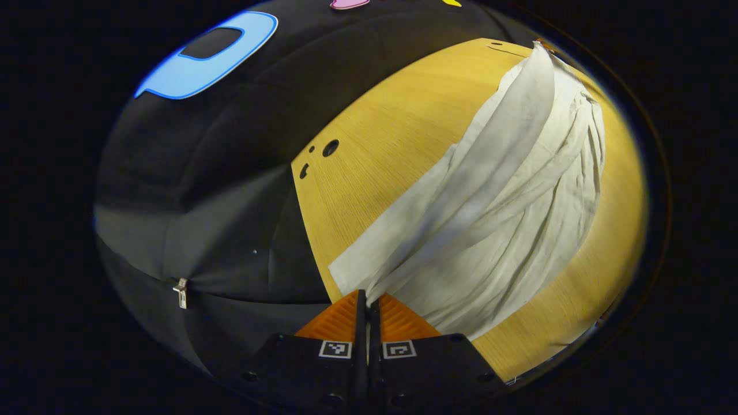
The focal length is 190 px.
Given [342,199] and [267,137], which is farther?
[267,137]

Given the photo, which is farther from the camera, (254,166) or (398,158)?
(254,166)

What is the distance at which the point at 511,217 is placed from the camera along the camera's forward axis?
0.141 m

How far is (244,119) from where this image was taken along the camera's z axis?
289 millimetres

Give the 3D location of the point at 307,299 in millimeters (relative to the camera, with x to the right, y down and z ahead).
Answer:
(-195, 302, 499)

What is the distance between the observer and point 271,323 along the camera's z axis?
0.381 metres

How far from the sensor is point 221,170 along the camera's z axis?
35.2cm

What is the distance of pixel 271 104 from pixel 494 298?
1.749 feet

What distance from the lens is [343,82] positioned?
1.172 feet

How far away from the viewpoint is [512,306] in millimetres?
109

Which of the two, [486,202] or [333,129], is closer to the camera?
[486,202]

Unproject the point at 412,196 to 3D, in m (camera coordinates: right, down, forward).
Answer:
(0.054, -0.026, 0.227)

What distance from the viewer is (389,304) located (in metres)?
0.117

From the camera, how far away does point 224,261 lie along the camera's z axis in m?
0.387

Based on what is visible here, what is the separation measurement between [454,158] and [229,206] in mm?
548

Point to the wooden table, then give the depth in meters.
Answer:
(380,144), 0.305 meters

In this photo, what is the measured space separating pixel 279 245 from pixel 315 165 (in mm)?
310

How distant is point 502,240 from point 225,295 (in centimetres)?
60.8
